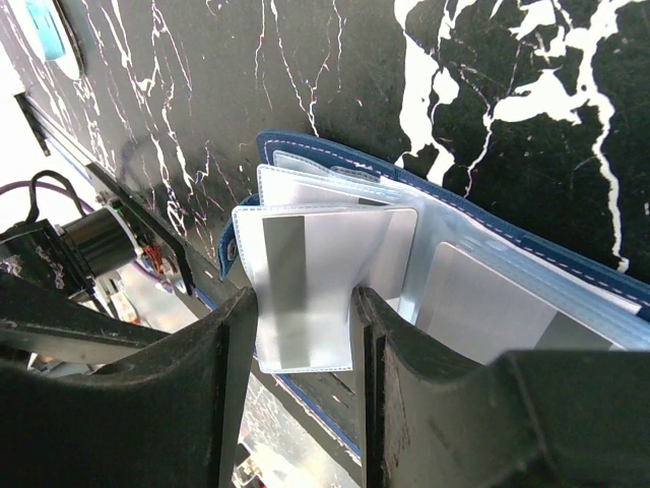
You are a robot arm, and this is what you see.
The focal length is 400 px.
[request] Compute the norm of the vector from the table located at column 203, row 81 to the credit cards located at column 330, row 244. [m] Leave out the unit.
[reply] 0.112
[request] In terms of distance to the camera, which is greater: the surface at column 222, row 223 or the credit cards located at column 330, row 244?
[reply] surface at column 222, row 223
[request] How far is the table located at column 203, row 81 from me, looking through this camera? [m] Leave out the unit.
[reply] 0.187
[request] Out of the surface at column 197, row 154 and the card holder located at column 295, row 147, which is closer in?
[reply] card holder located at column 295, row 147
